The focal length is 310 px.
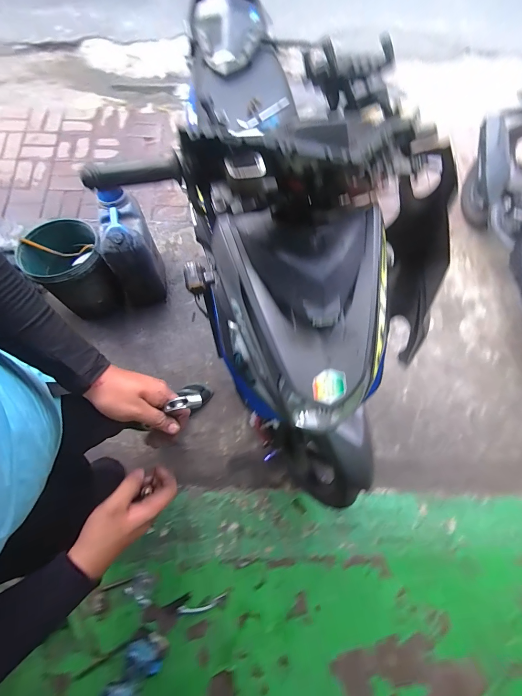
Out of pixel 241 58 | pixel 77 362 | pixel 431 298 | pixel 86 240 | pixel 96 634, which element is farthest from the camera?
pixel 86 240

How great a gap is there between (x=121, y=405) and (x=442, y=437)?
1.249m

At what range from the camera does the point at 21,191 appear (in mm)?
1884

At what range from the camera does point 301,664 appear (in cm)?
99.4

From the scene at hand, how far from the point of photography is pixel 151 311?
5.007 feet

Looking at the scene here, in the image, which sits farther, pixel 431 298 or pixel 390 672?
pixel 390 672

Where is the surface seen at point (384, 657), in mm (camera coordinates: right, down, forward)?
(404, 1002, 995)

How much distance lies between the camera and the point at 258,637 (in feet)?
3.366

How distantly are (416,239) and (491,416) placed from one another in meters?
0.974

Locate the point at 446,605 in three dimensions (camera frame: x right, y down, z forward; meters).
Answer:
(0.625, 0.862, 1.019)

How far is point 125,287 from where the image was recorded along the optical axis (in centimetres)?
145.0

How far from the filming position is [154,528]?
3.684ft

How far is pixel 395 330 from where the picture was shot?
55.33 inches

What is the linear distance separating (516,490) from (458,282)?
39.28 inches

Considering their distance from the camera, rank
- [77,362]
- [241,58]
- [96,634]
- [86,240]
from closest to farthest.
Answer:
[77,362]
[241,58]
[96,634]
[86,240]

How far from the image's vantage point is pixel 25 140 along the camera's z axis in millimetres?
2049

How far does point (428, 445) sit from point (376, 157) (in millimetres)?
1101

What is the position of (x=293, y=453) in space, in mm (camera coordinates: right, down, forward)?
(107, 336, 985)

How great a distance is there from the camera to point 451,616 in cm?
100.7

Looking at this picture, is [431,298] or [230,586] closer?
[431,298]

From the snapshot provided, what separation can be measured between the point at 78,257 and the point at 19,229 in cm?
73.2

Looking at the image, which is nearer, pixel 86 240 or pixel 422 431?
pixel 422 431

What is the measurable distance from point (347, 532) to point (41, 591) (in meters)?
0.996
